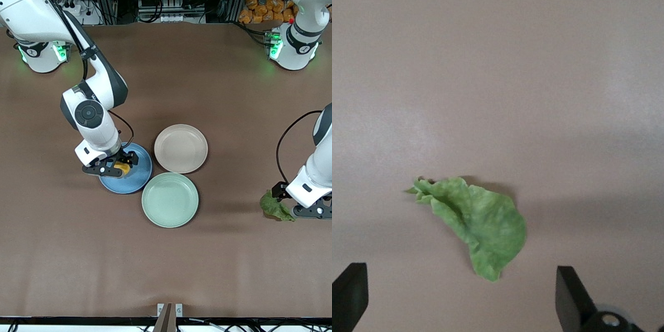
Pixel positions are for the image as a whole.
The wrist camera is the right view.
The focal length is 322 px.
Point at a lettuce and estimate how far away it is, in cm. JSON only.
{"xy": [477, 222], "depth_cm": 31.8}
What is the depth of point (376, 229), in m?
0.360
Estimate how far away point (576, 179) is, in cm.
34.2
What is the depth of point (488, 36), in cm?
33.9
